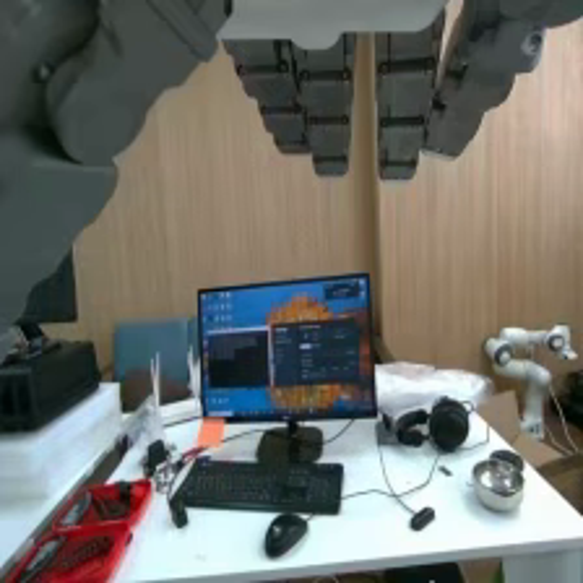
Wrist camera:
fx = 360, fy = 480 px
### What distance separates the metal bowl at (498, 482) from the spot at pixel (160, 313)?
As the crow flies, the metal bowl at (498, 482) to the spot at pixel (160, 313) is 2.50 m.

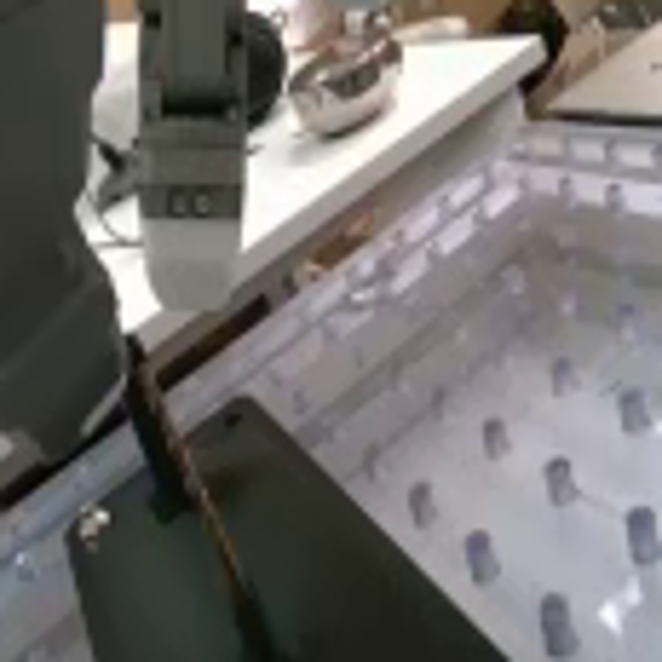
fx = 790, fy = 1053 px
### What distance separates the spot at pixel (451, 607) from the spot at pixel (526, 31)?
As the crow flies, the spot at pixel (451, 607) to the spot at pixel (526, 31) is 2.95 m.

